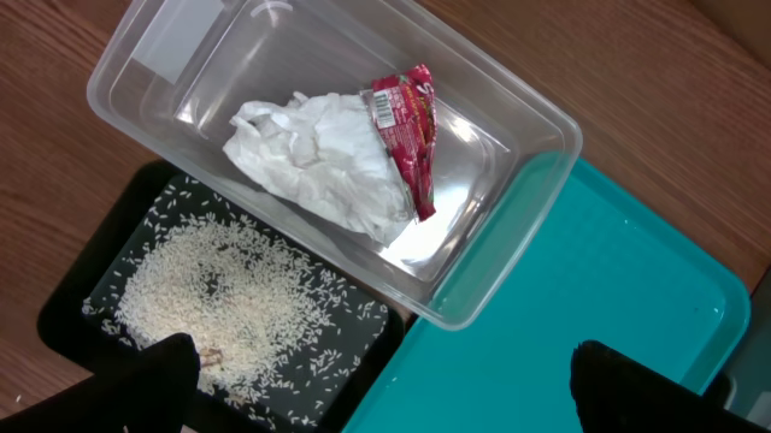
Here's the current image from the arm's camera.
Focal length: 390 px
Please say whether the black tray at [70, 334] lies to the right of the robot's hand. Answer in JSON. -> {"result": false}
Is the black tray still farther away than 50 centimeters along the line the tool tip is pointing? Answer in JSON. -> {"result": false}
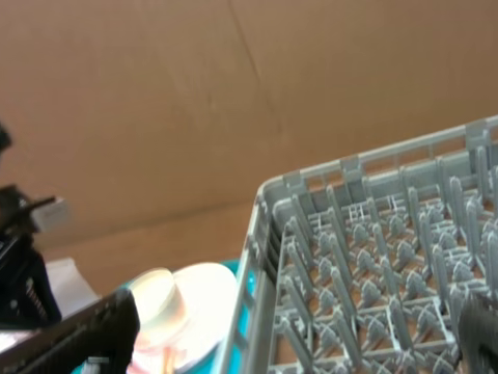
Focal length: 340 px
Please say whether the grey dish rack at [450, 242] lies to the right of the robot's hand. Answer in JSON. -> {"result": true}
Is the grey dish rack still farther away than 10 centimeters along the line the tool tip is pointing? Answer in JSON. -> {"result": true}
